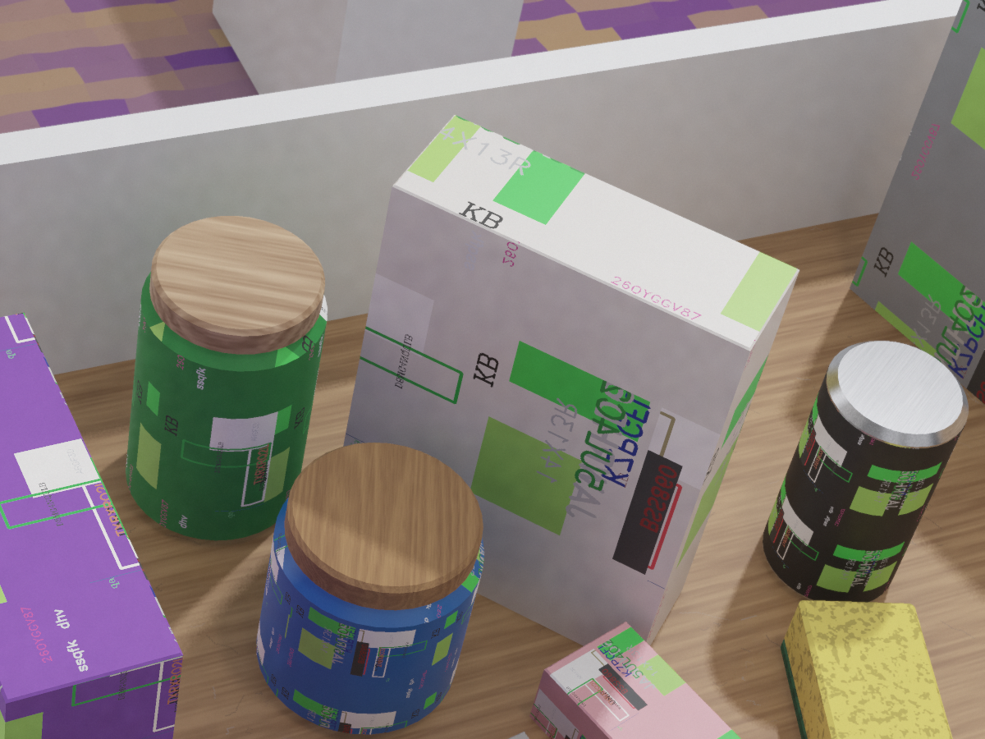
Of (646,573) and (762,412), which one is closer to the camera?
(646,573)

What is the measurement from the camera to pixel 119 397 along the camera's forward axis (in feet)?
3.623

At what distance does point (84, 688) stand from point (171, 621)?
29.1 cm

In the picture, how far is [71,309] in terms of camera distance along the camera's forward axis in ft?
3.543

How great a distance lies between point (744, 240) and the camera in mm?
1268

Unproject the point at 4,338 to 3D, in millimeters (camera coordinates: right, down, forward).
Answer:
(-176, -11, 819)

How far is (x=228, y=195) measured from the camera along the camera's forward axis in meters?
1.070

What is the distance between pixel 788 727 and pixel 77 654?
412 millimetres

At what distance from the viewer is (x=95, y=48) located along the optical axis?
2423 mm

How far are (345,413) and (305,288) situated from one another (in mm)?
154

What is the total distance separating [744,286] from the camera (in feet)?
3.016

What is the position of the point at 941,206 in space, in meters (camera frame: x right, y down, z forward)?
(0.232, -0.084, 1.178)

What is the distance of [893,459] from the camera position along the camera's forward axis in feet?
3.316

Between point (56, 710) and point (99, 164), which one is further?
point (99, 164)

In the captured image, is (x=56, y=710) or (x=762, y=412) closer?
(x=56, y=710)

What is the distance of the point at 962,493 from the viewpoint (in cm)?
115.8

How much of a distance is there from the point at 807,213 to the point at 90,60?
130.3 cm
